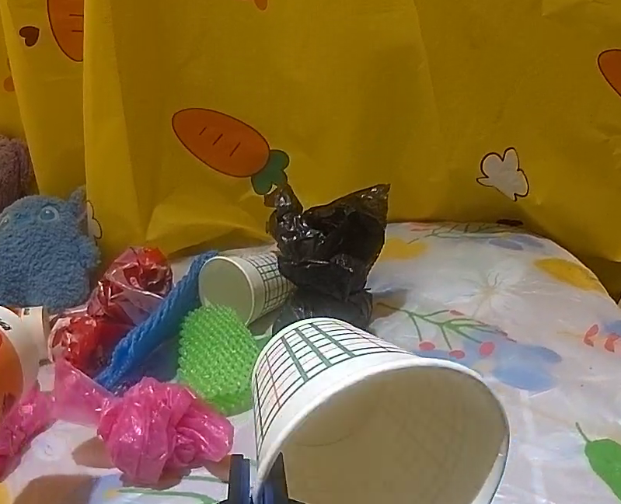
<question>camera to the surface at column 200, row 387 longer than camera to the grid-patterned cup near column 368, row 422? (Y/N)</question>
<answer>Y</answer>
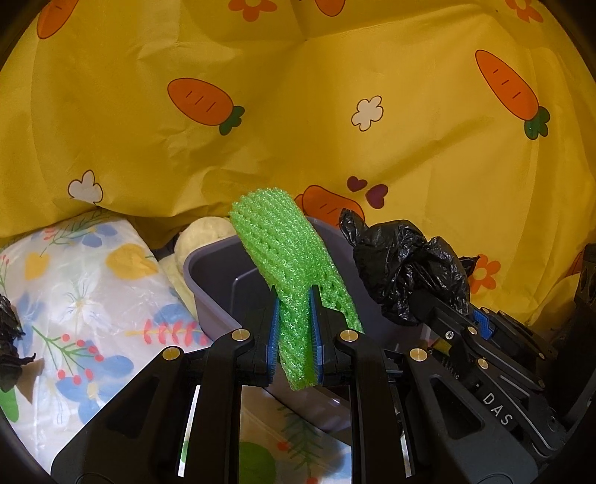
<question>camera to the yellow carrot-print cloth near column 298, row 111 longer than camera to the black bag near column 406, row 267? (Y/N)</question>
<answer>Y</answer>
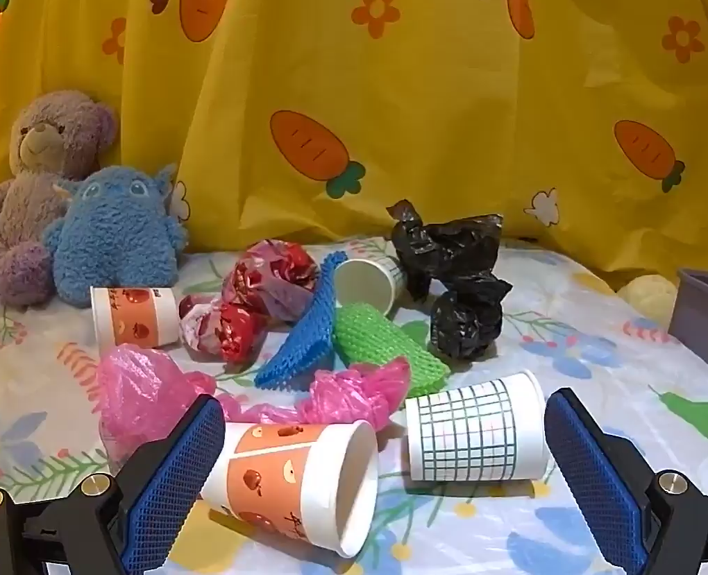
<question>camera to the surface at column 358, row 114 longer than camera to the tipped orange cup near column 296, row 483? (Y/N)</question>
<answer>Y</answer>
